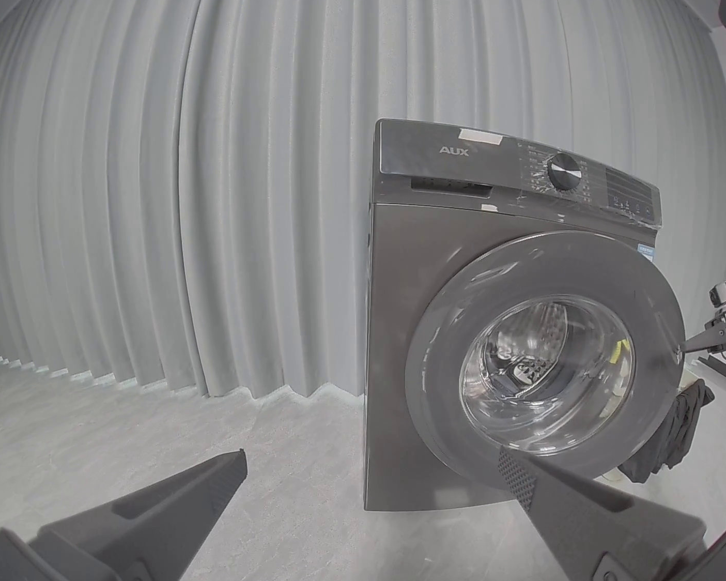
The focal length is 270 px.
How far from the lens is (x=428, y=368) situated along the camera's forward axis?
16.42 inches

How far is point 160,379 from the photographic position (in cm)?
103.1

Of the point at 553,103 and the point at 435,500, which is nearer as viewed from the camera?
the point at 435,500

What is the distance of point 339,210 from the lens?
0.895m

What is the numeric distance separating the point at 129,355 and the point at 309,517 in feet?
3.636

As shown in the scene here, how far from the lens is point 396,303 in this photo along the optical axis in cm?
42.0

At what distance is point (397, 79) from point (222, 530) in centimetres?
142.8

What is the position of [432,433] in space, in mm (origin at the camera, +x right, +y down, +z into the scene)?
(131, 268, 454)

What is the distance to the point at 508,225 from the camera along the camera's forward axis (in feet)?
1.258

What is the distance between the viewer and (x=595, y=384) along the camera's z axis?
1.514 ft

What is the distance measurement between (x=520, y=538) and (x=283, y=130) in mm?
1370

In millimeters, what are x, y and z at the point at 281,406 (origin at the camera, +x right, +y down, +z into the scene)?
(-330, 461, 999)

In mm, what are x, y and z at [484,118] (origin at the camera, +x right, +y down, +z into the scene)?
(422, -616, 822)

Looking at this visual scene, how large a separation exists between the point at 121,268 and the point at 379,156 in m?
1.128

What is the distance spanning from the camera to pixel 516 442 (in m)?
0.477

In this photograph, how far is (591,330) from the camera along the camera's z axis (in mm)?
436

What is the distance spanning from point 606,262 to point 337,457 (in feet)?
2.849

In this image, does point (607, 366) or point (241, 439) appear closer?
point (607, 366)

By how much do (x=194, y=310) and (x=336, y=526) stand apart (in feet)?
2.798

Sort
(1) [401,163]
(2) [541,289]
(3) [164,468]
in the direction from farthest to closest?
1. (3) [164,468]
2. (2) [541,289]
3. (1) [401,163]

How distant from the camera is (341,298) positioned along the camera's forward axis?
0.964 metres

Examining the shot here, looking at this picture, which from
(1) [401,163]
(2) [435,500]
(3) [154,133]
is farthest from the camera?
(3) [154,133]

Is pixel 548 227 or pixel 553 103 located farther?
pixel 553 103
